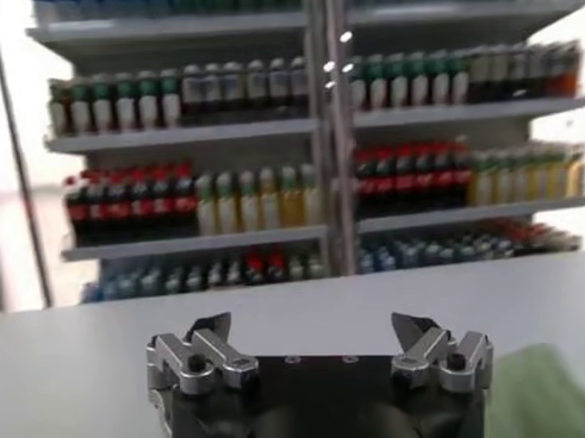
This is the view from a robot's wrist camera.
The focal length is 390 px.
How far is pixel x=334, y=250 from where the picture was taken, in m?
1.308
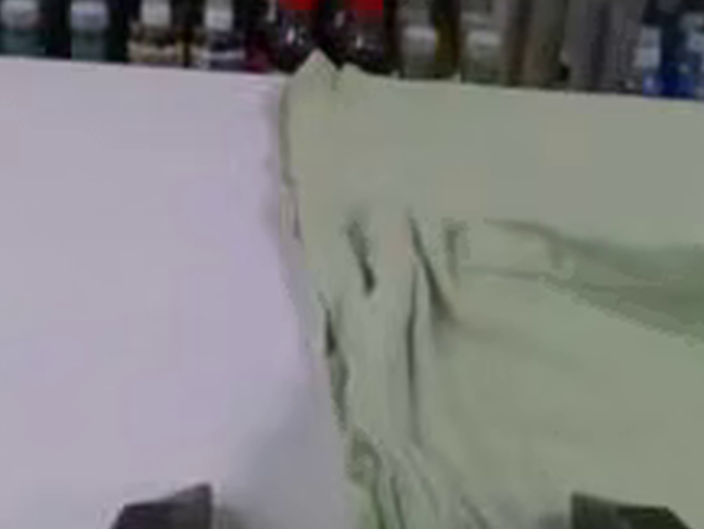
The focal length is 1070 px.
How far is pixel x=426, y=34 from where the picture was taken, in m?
1.152
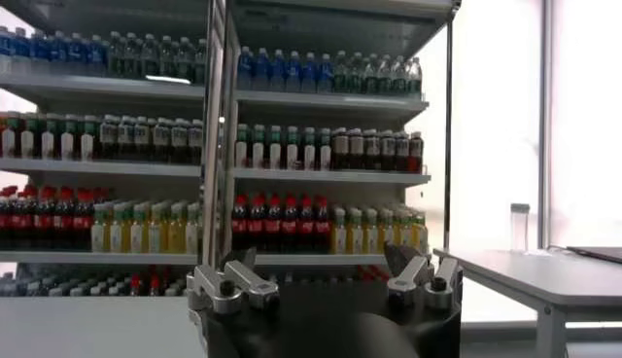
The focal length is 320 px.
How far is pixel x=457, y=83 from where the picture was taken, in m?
2.033
